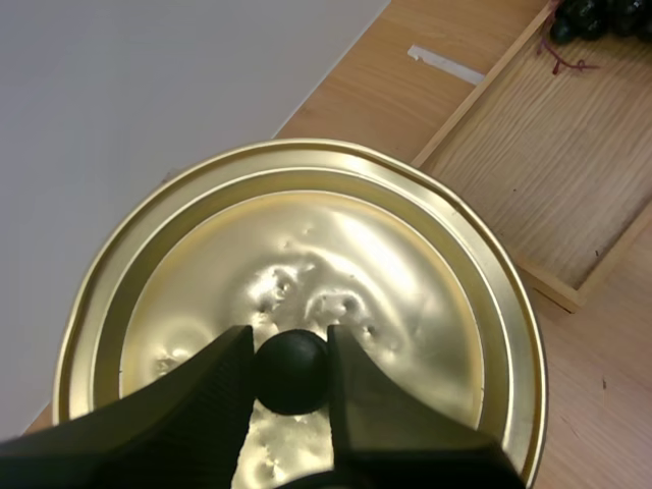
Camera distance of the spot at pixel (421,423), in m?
0.064 m, roughly.

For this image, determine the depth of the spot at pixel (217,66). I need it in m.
The depth is 0.314 m.

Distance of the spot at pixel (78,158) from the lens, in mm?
Roughly 276 mm.

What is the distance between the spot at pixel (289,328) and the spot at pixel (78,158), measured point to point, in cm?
About 22.9 cm.

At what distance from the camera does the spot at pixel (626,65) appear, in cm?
It's about 30.9 cm away.

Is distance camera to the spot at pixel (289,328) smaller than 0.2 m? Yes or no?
Yes

